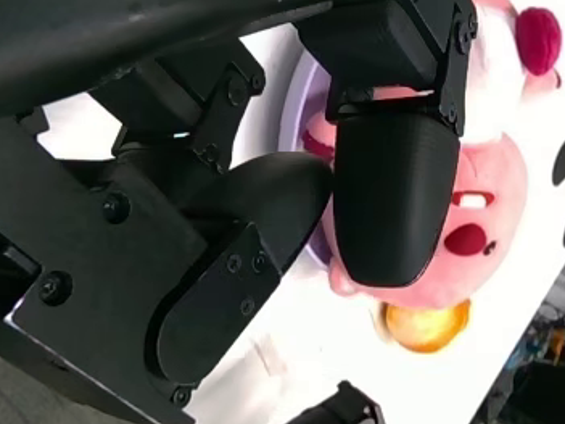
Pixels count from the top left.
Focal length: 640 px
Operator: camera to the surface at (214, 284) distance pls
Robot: 9.9 cm
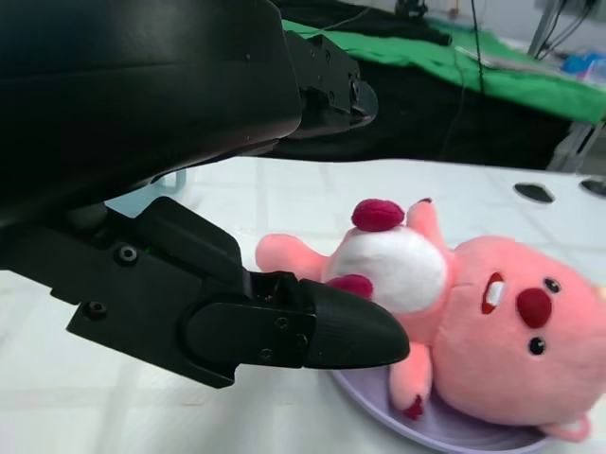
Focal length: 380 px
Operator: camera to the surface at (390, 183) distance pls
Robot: 53.3 cm
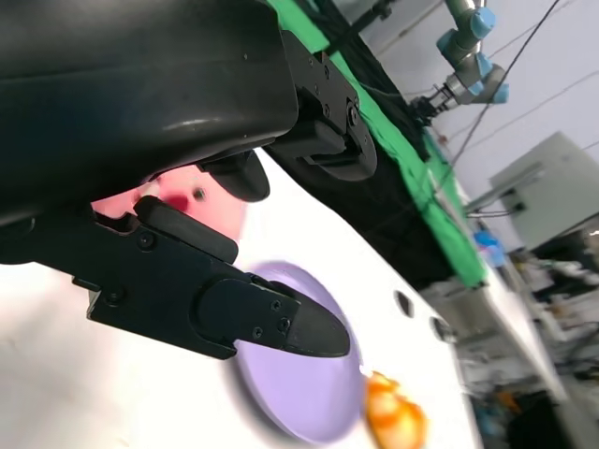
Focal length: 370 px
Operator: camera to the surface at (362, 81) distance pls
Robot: 106.6 cm
